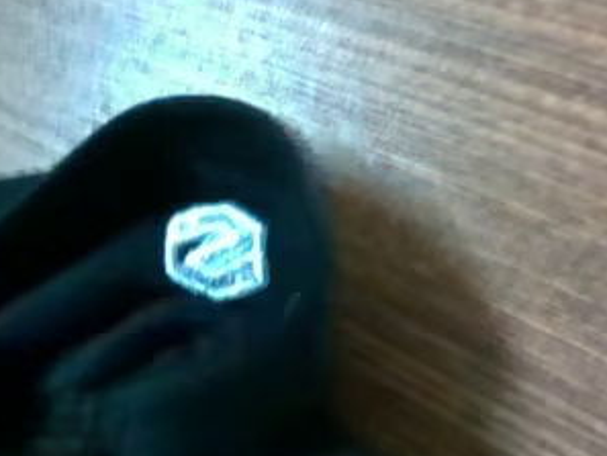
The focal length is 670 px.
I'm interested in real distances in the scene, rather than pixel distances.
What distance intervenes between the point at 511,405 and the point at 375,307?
0.024 m

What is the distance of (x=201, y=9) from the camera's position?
127mm

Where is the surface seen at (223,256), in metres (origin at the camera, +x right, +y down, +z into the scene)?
(-0.014, 0.005, 0.110)

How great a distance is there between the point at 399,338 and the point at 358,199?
0.076 feet

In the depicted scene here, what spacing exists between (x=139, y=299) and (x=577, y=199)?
7.1cm

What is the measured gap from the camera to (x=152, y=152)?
0.354 ft

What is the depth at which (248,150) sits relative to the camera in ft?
0.350

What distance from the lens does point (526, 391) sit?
102 millimetres

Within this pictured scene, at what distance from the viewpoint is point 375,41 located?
11.5cm

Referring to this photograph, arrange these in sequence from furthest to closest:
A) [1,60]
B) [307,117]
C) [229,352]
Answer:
[1,60], [307,117], [229,352]

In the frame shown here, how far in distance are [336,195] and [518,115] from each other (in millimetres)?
31

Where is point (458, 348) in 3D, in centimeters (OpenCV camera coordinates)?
(2.3, 1.8, 10.5)

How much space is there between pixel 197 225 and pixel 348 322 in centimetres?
2.9

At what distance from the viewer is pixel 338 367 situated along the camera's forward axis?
0.362 feet

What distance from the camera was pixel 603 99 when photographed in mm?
104

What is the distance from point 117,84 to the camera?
0.428 feet

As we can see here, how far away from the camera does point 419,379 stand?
0.107 metres

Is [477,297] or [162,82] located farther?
[162,82]

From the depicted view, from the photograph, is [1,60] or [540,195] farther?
[1,60]

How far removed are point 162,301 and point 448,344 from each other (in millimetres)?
47

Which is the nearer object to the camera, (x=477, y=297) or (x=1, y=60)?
(x=477, y=297)

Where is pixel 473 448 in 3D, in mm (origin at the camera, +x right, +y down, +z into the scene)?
(24, 32, 103)

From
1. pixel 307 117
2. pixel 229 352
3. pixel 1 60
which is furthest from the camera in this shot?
pixel 1 60
